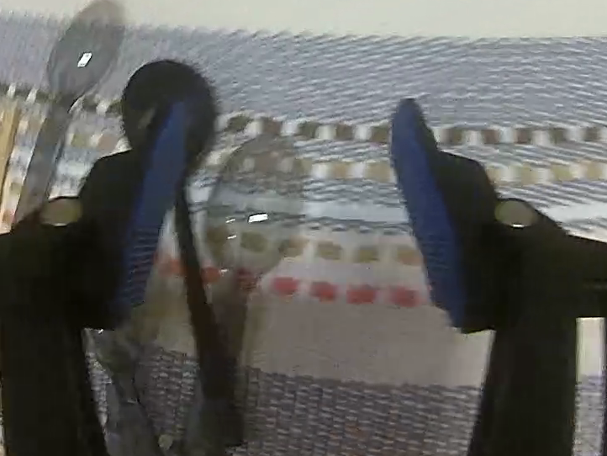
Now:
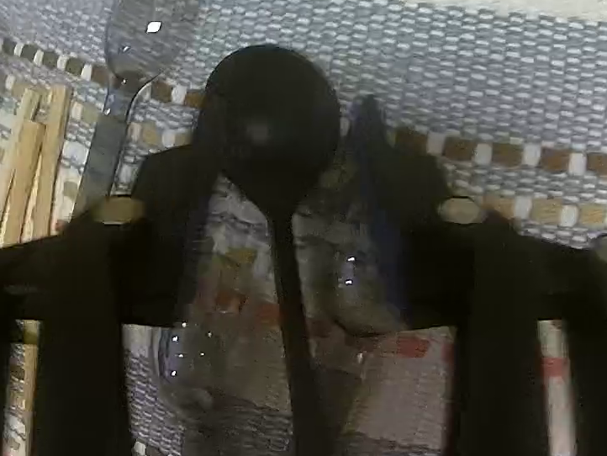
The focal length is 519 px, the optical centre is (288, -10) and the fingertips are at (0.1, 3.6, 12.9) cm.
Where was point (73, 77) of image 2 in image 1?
[21, 101]
